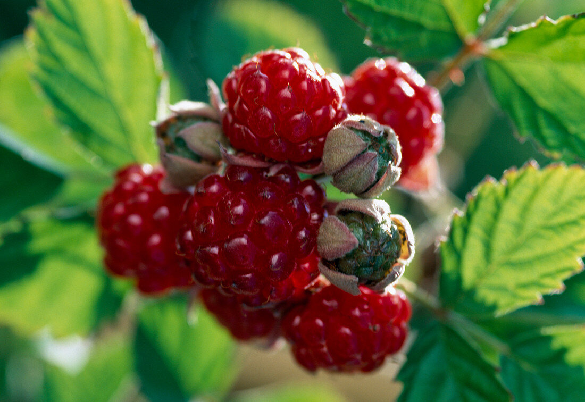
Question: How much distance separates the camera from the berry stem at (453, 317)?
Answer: Estimated at 10.4 cm.

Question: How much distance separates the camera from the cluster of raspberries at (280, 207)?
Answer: Estimated at 8.5 cm.

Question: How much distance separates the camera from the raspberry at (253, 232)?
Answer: Estimated at 8.5 cm.

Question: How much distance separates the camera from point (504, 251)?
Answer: Estimated at 9.9 cm.

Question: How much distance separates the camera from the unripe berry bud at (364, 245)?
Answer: Estimated at 8.3 cm.

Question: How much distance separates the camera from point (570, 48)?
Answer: Estimated at 9.5 cm.

